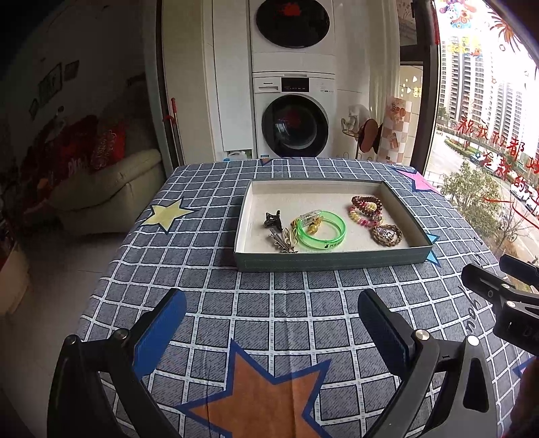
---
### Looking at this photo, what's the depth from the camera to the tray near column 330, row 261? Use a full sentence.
The distance between the camera and the tray near column 330, row 261 comes out to 10.0 in.

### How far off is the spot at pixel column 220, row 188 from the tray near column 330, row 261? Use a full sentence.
distance from the tray near column 330, row 261 to the spot at pixel column 220, row 188 is roughly 12.3 in

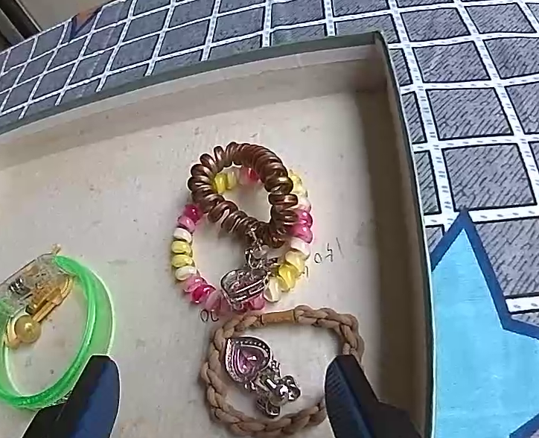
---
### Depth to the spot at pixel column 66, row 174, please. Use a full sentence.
The distance between the camera and the spot at pixel column 66, row 174 comes out to 10.4 in.

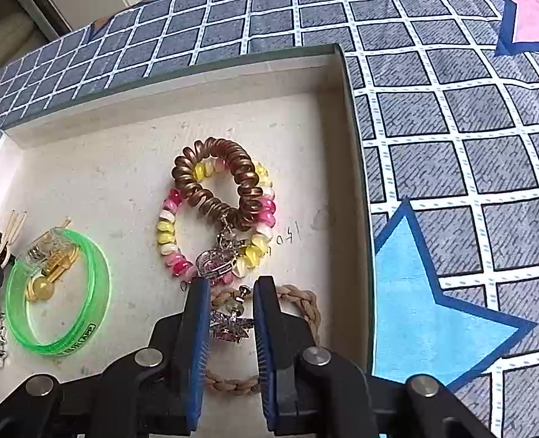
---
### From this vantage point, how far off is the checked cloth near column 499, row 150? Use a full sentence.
The depth at the checked cloth near column 499, row 150 is 6.4 in.

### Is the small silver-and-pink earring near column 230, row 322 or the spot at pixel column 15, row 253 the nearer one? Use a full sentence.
The nearer to the camera, of the small silver-and-pink earring near column 230, row 322 and the spot at pixel column 15, row 253, is the small silver-and-pink earring near column 230, row 322.

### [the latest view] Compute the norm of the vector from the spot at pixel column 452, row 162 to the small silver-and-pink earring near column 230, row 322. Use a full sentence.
The spot at pixel column 452, row 162 and the small silver-and-pink earring near column 230, row 322 sit about 5.3 in from each other.

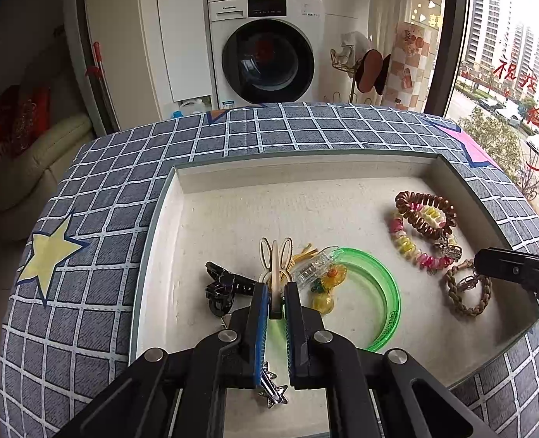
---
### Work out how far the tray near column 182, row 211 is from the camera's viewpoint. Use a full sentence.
The camera is separated from the tray near column 182, row 211 by 8.3 in.

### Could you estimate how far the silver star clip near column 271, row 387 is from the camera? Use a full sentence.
From the viewpoint of this photo, the silver star clip near column 271, row 387 is 4.2 in away.

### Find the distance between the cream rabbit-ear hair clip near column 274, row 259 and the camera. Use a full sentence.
Seen from the camera, the cream rabbit-ear hair clip near column 274, row 259 lies at a depth of 5.5 in.

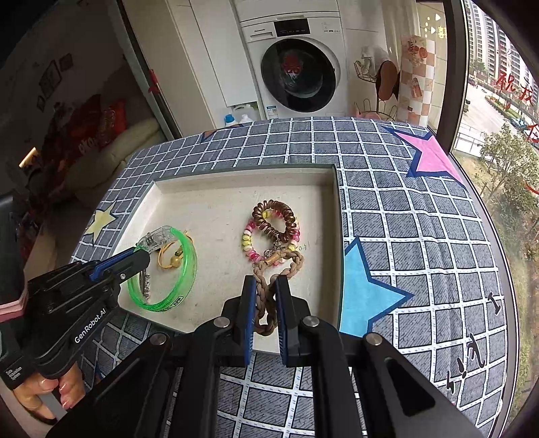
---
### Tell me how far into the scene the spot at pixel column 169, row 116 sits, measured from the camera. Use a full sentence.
The photo places the spot at pixel column 169, row 116 at a depth of 39.4 in.

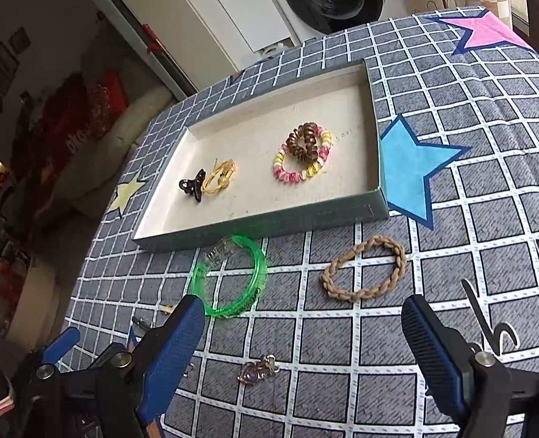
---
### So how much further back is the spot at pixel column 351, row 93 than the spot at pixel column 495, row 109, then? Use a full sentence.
Relative to the camera, the spot at pixel column 351, row 93 is deeper than the spot at pixel column 495, row 109 by 4.6 in.

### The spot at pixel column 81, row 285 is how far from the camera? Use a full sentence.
The spot at pixel column 81, row 285 has a depth from the camera of 17.3 in.

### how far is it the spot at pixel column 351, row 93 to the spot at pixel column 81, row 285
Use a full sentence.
Between the spot at pixel column 351, row 93 and the spot at pixel column 81, row 285, the distance is 20.5 in.

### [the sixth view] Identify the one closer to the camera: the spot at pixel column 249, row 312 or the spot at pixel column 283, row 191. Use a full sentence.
The nearer to the camera, of the spot at pixel column 249, row 312 and the spot at pixel column 283, row 191, is the spot at pixel column 249, row 312.

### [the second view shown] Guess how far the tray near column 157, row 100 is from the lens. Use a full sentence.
In camera coordinates, the tray near column 157, row 100 has a depth of 9.6 in.

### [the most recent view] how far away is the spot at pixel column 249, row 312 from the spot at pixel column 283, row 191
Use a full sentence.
The spot at pixel column 249, row 312 lies at a distance from the spot at pixel column 283, row 191 of about 4.7 in.

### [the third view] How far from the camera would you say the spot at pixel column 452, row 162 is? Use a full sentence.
The spot at pixel column 452, row 162 has a depth from the camera of 6.6 in.

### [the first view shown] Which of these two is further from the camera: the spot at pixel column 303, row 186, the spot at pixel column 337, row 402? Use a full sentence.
Of the spot at pixel column 303, row 186 and the spot at pixel column 337, row 402, the one sitting further away is the spot at pixel column 303, row 186.

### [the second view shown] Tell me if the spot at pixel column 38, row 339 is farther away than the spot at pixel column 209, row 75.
nope

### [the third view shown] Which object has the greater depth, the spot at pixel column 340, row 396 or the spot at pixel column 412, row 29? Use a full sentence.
Of the pair the spot at pixel column 340, row 396 and the spot at pixel column 412, row 29, the one farther out is the spot at pixel column 412, row 29.

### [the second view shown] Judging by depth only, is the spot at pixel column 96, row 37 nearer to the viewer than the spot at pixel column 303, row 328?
nope

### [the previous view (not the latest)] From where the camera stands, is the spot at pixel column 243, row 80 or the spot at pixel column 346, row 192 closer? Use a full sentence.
In the depth comparison of the spot at pixel column 243, row 80 and the spot at pixel column 346, row 192, the closer one is the spot at pixel column 346, row 192.

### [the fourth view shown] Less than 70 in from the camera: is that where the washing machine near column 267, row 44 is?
yep

